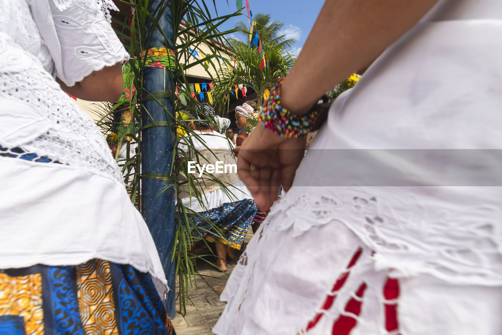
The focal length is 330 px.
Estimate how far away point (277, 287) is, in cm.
72.4
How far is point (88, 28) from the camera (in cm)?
96.5
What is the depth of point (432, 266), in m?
0.611
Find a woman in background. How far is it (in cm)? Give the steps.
Position in the image: (213, 192)
Edge pixels: (202, 105), (226, 269)
Apparent span = sqrt((226 - 202)^2 + (269 - 105)^2) = 166 px
Actual span: about 150.0 cm
Depth = focal length * actual span / apparent span = 330 * 150.0 / 166 = 298.2 cm
